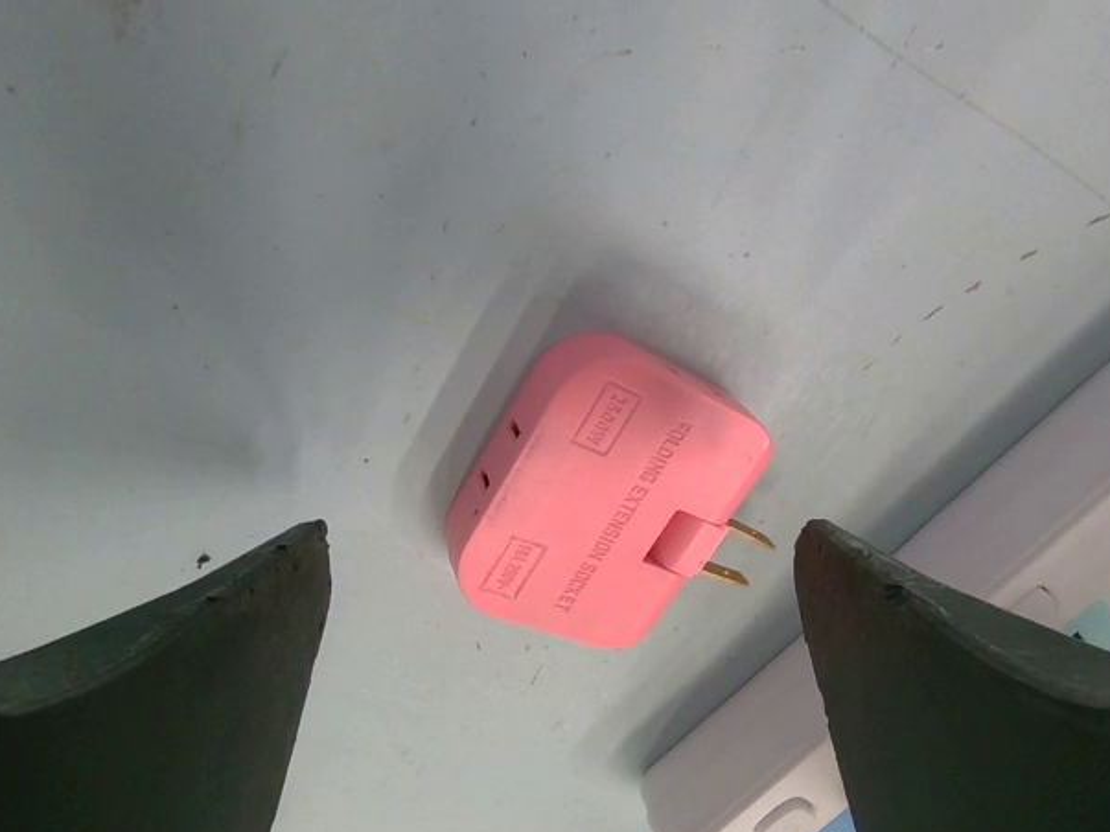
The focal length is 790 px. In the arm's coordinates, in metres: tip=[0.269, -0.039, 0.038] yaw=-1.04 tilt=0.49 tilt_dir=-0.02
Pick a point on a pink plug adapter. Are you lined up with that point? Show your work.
Pink plug adapter: pixel (608, 490)
Where the gripper would land: (542, 507)
Error right in the picture ≈ 0.014 m
Error up in the picture ≈ 0.002 m
Picture right, in the arm's axes = (cos(yaw), sin(yaw)) = (cos(-1.04), sin(-1.04)) = (0.506, -0.862)
Picture up, in the arm's axes = (-sin(yaw), cos(yaw)) = (0.862, 0.506)
Move = error right * picture right + error up * picture up = 0.014 * (0.506, -0.862) + 0.002 * (0.862, 0.506) = (0.009, -0.011) m
Goal = tip + move = (0.269, -0.039) + (0.009, -0.011) = (0.278, -0.050) m
Distance to move = sqrt(0.009^2 + (-0.011)^2) = 0.014 m
Lined up (within 0.02 m)? 0.014 < 0.02, so yes
